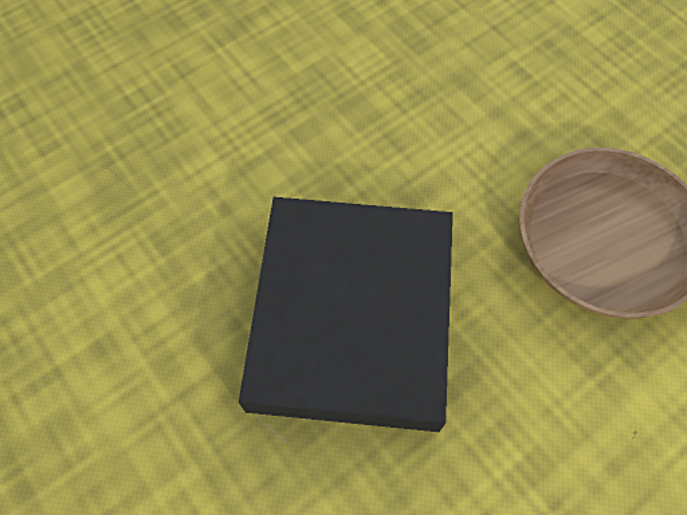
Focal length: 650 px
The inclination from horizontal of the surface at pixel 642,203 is 0 degrees.
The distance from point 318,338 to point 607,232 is 0.144 m.
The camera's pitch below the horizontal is 65 degrees.
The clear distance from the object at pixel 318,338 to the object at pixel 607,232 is 0.031 m.
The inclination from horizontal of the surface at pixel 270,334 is 0 degrees.
